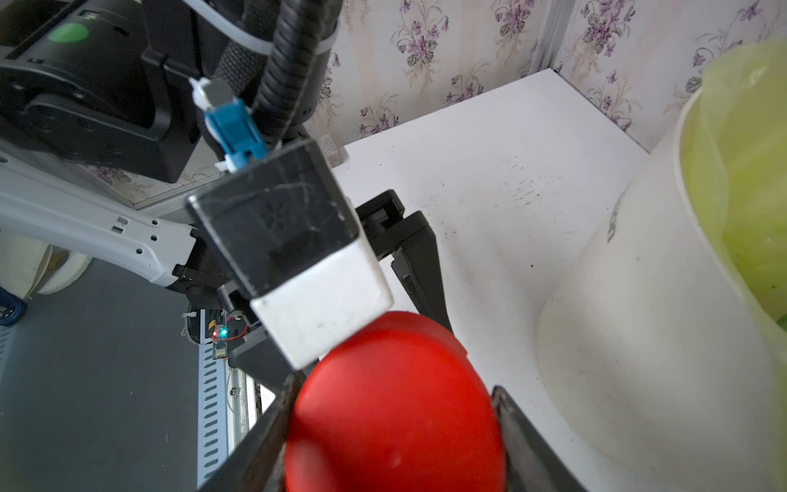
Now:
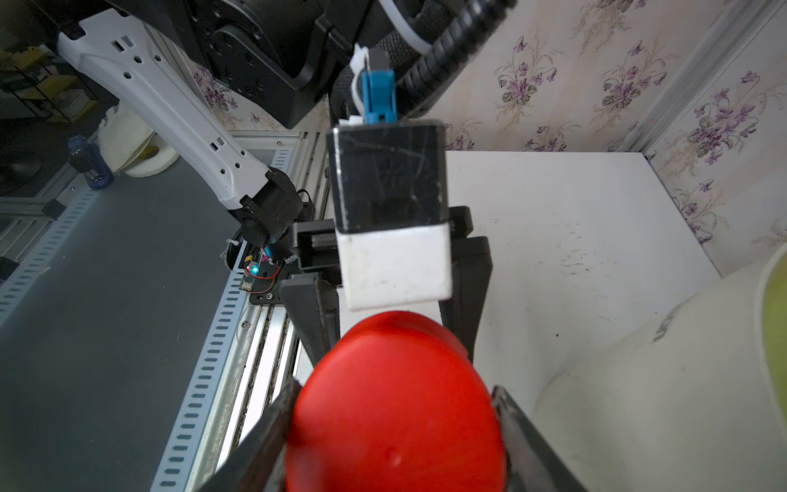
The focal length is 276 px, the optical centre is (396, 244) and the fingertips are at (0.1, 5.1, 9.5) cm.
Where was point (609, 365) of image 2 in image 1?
[581, 277]
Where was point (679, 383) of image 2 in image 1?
[641, 273]
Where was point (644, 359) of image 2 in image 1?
[608, 260]
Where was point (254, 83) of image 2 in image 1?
[106, 148]
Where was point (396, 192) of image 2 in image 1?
[292, 231]
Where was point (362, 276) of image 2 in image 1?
[295, 332]
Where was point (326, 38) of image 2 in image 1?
[164, 72]
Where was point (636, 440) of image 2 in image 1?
[623, 339]
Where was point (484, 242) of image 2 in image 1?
[420, 217]
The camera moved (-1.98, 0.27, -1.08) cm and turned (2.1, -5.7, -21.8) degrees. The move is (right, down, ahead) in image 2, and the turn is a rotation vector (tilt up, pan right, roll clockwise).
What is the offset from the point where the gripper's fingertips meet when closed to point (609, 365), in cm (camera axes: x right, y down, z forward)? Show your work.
In image 1: (581, 277)
Lens distortion: small
Without the rotation = (581, 277) rotated by (-2.1, 5.7, 21.8) degrees = (595, 367)
Shift in x = 595 - 609 = -14 px
Pixels from centre = 595 - 396 = 199 px
Depth = (focal length * move right - pixels from centre * move ahead) / shift = (276 * (-1.98) - 199 * (-1.08)) / (-14) = (-546.48 - (-214.92)) / (-14) = -331.56 / (-14) = 23.7 cm
Right of the camera ≈ 18.4 cm
Down from the camera ≈ 9.6 cm
Offset = (right, down, depth) - fingertips = (18.4, 9.6, 23.7) - (0.1, 5.1, 9.5) = (18.3, 4.5, 14.2) cm
Between the fingers? no
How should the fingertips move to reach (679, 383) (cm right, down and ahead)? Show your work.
In image 1: (641, 273)
Lens distortion: small
Without the rotation = (641, 273) rotated by (-2.1, 5.7, 21.8) degrees = (663, 391)
Shift in x = 663 - 679 = -16 px
Pixels from centre = 663 - 396 = 267 px
Depth = (focal length * move right - pixels from centre * move ahead) / shift = (276 * (-1.98) - 267 * (-1.08)) / (-16) = (-546.48 - (-288.36)) / (-16) = -258.12 / (-16) = 16.1 cm
Right of the camera ≈ 16.6 cm
Down from the camera ≈ 7.6 cm
Offset = (right, down, depth) - fingertips = (16.6, 7.6, 16.1) - (0.1, 5.1, 9.5) = (16.5, 2.5, 6.6) cm
Between the fingers? no
